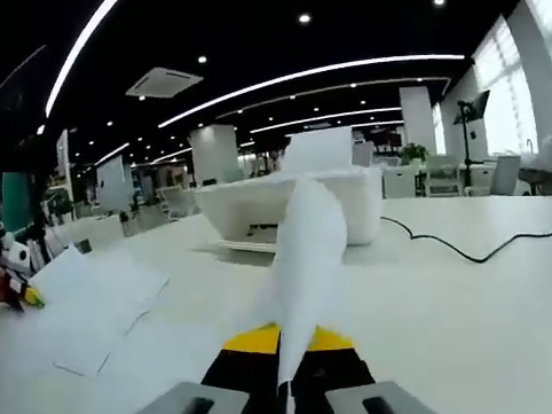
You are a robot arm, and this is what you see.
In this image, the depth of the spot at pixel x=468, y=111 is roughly 1.72 meters.
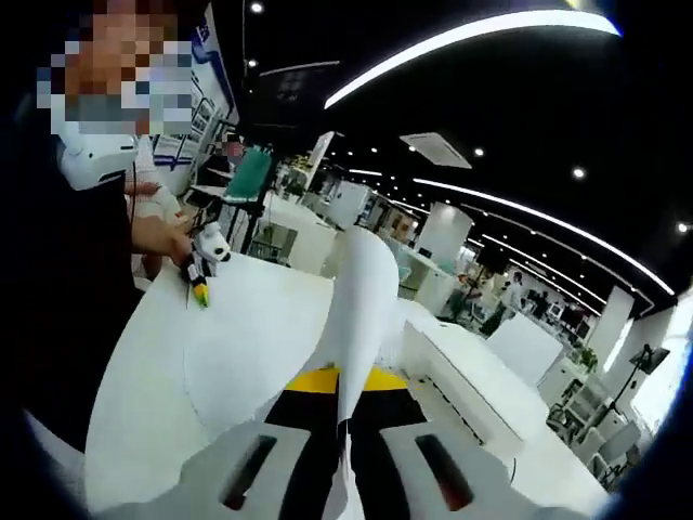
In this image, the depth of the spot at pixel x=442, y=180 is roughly 4.66 meters.
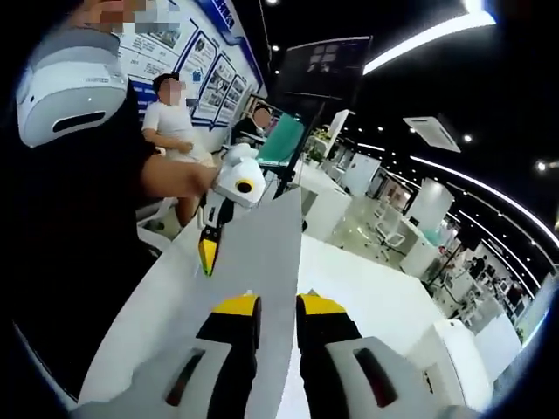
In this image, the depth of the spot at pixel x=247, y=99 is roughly 4.22 meters.
